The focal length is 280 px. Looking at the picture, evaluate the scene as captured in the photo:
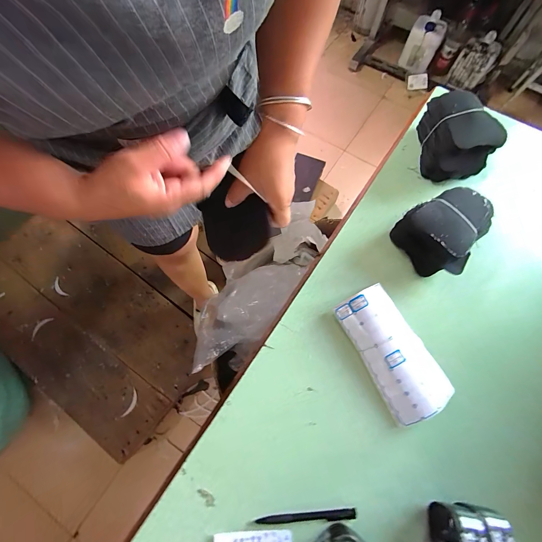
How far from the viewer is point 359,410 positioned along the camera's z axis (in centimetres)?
42.1

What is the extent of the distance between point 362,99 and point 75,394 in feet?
6.627

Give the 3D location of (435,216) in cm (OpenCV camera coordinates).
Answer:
(26.8, -8.9, 44.9)

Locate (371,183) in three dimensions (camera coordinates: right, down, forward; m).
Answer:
(0.207, -0.179, 0.565)

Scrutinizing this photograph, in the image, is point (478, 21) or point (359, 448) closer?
point (359, 448)

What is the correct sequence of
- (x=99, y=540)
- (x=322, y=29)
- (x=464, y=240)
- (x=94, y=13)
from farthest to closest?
(x=99, y=540) → (x=464, y=240) → (x=322, y=29) → (x=94, y=13)

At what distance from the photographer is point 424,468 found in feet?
1.296

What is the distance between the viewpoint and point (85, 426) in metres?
0.949

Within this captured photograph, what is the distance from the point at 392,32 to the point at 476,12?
40.7 cm

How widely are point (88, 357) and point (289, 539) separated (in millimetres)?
967

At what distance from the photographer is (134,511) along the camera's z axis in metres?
0.939

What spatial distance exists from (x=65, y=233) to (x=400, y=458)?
4.688 ft

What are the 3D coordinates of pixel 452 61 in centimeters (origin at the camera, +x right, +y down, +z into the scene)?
(97.2, -111.8, 147.2)

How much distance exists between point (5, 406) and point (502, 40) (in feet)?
8.681

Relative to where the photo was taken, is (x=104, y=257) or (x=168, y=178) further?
(x=104, y=257)

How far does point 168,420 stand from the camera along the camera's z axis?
1064 mm

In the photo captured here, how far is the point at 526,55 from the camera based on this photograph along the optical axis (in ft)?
4.699

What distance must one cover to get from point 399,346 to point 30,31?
0.492m

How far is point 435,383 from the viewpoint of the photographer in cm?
41.3

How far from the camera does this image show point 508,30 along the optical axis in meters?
1.364

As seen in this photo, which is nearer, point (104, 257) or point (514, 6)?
point (104, 257)

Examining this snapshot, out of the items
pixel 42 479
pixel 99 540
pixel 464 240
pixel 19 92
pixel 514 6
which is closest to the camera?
pixel 19 92

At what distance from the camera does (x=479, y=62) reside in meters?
1.405
